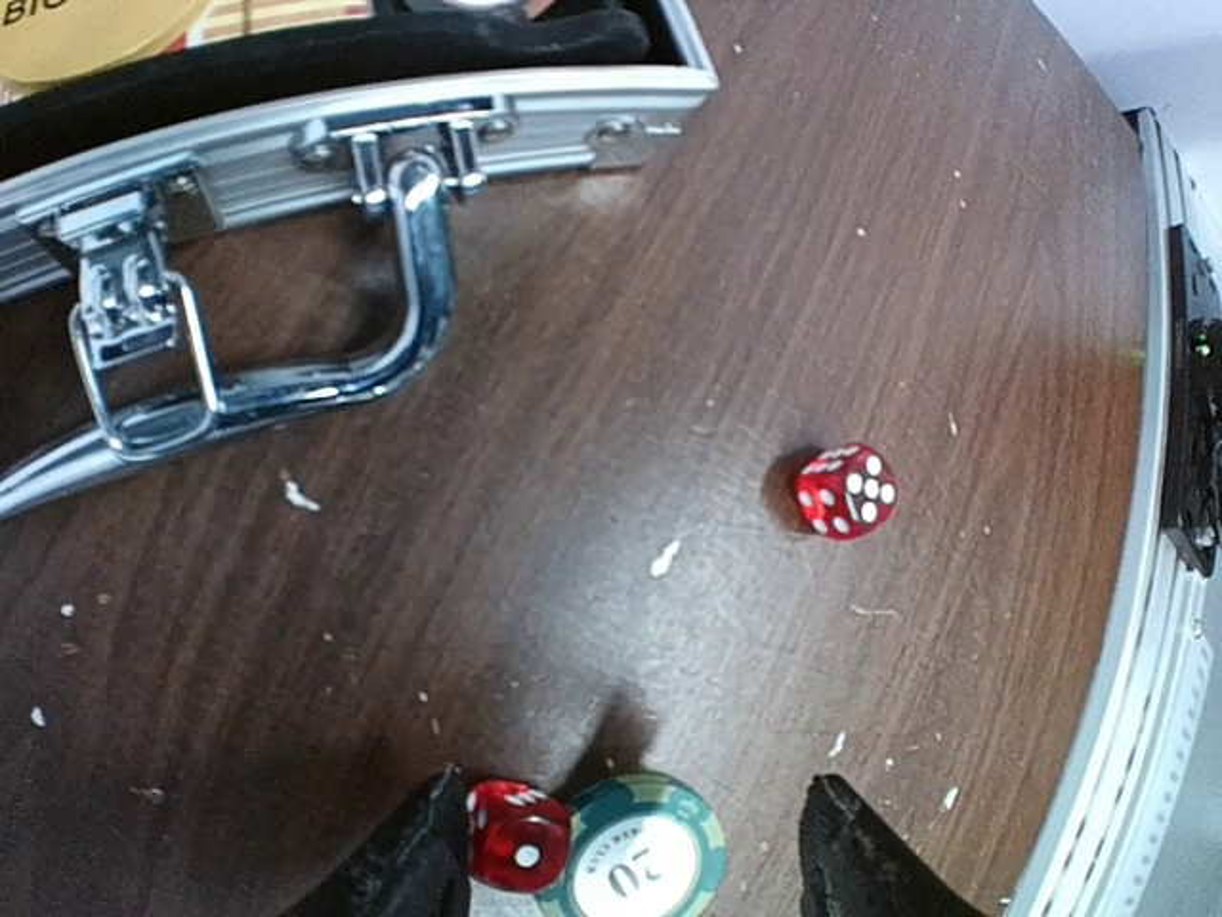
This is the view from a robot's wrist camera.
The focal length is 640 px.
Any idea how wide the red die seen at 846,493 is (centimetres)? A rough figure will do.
2
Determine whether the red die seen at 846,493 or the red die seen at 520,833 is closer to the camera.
red die seen at 520,833
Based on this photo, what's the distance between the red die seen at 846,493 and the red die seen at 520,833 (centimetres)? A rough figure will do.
9
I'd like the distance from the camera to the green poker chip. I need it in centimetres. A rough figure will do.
11
